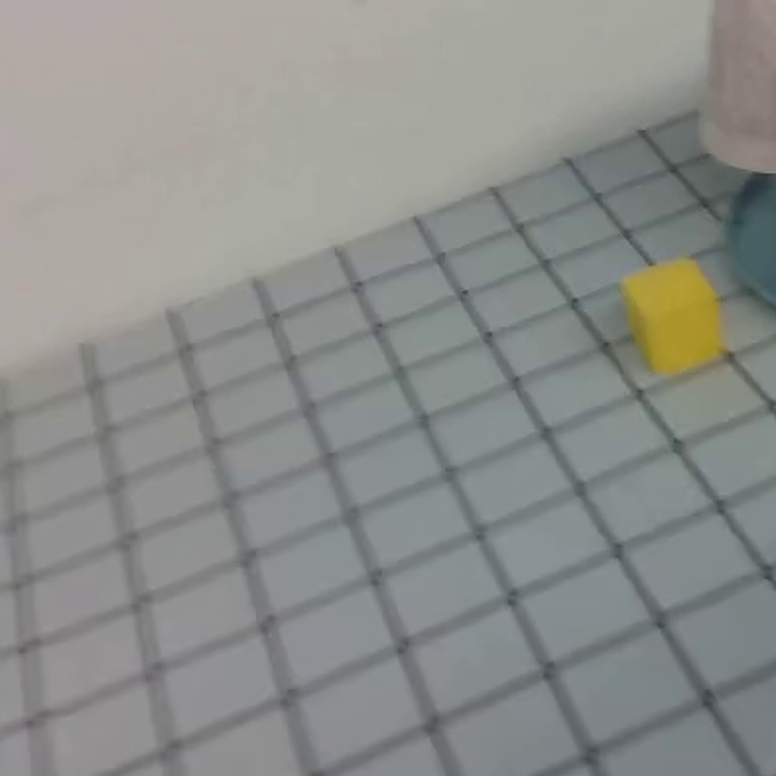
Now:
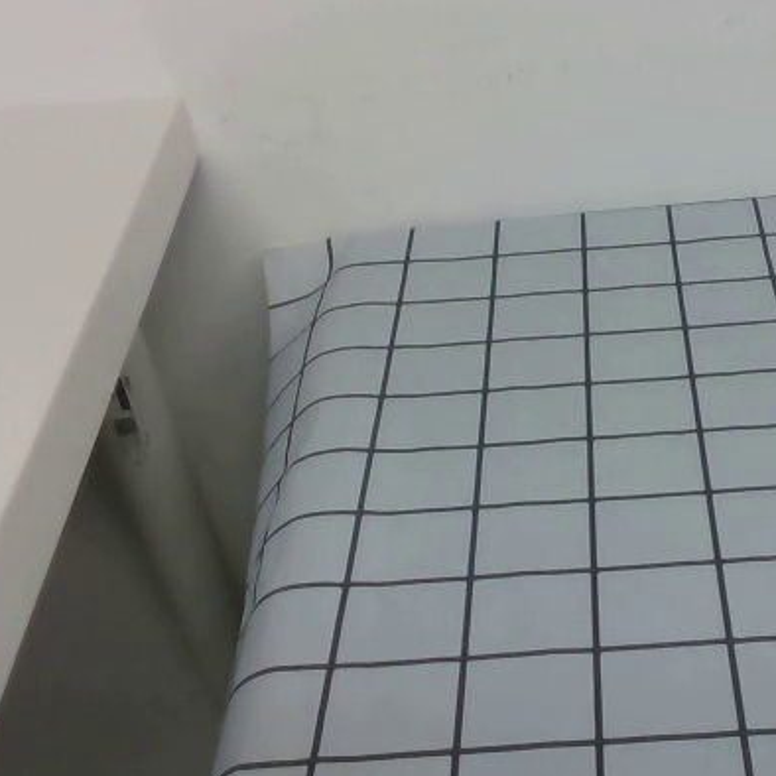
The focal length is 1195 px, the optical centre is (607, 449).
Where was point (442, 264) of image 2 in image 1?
[37, 412]
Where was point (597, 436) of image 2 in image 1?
[252, 553]
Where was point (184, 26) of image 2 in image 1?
out of view
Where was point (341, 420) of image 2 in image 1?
out of view
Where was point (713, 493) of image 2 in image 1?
[378, 576]
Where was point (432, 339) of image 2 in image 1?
[51, 501]
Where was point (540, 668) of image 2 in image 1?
out of view
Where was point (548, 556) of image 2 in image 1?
[238, 698]
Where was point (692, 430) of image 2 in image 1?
[339, 518]
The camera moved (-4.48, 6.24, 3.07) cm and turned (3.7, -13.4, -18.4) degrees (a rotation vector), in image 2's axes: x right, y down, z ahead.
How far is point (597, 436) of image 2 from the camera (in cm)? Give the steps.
Match in image 1: (252, 553)
Lens distortion: small
With the camera's turn undone = (252, 553) rotated by (-3.7, 13.4, 18.4) degrees = (510, 554)
Shift in y = 554 - 436 = 118 px
Pixels from centre = 554 - 449 = 105 px
Depth = (focal length * move down - pixels from centre * move ahead) / shift = (1195 * 6.24 - 105 * 3.07) / 118 = (7456.8 - 322.35) / 118 = 7134.45 / 118 = 60.5 cm
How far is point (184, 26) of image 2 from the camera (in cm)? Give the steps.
Match in image 1: out of view, so can't triangulate
Depth by eye ≈ 66.6 cm
